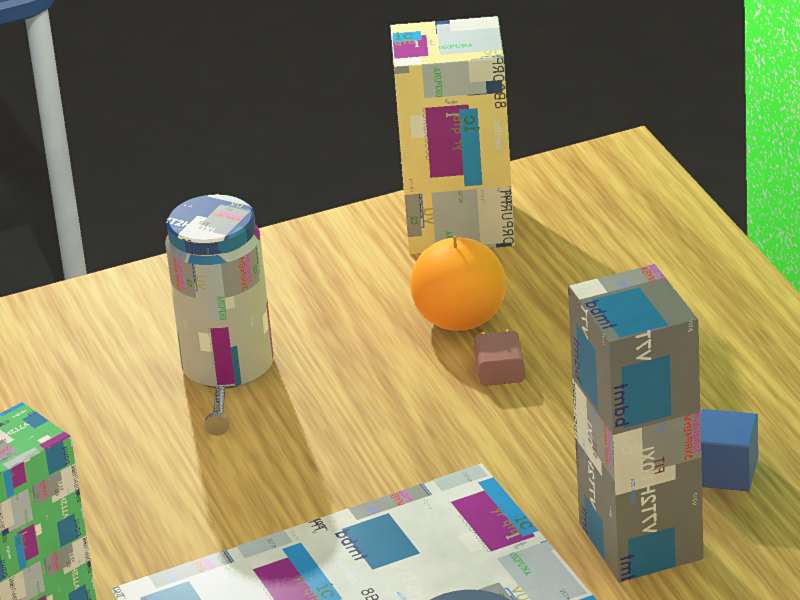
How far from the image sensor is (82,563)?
88.52 inches

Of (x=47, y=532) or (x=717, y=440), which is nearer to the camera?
(x=47, y=532)

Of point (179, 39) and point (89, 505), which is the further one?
point (179, 39)

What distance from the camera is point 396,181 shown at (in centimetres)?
429.5

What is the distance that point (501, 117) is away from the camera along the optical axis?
2611 mm

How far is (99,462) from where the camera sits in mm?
2471

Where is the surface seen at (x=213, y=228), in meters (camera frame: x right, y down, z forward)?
(-0.141, -0.054, 2.474)

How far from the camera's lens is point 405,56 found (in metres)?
2.593

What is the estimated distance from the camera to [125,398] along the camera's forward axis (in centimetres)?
253.8

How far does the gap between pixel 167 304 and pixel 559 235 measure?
0.328m

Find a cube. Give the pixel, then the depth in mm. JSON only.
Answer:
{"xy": [728, 449], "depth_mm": 2367}

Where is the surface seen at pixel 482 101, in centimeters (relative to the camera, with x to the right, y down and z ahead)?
(6.6, -15.8, 260.2)

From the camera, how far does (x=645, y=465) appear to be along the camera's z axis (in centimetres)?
226.0

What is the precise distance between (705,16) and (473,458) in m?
2.255

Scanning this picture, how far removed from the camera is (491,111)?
2607 mm

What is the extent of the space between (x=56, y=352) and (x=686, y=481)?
0.577 meters

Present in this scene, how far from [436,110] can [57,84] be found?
1.374 metres

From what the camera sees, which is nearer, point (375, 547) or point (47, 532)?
point (47, 532)
